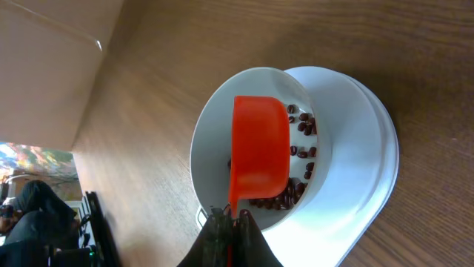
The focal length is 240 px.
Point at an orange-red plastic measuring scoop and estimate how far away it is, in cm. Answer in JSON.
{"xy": [261, 126], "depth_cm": 10.9}
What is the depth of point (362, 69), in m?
0.21
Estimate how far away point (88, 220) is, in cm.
52.8
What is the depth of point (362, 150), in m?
0.16
